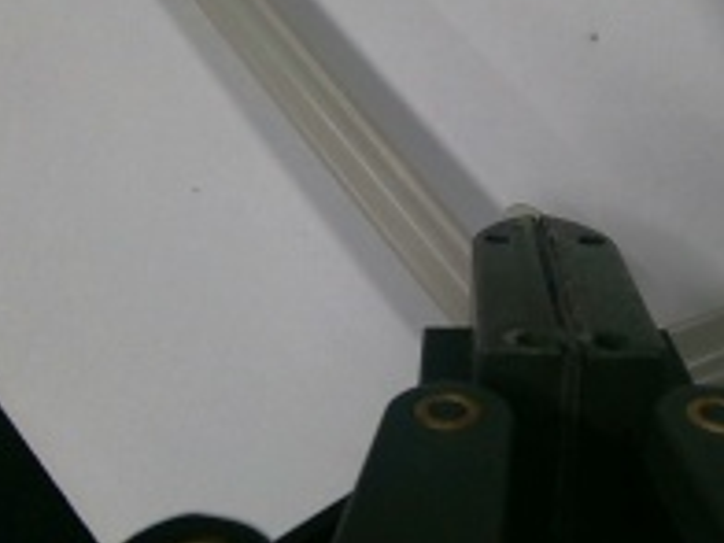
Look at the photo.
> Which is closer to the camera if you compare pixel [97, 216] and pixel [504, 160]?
Pixel [504, 160]
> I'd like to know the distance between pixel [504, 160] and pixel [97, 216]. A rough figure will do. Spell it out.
Eight centimetres
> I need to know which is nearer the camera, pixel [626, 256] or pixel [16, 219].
Pixel [626, 256]
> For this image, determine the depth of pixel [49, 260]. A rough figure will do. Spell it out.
Sixteen centimetres
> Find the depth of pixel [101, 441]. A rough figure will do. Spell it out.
Fourteen centimetres
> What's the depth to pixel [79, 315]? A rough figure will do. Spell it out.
Fifteen centimetres
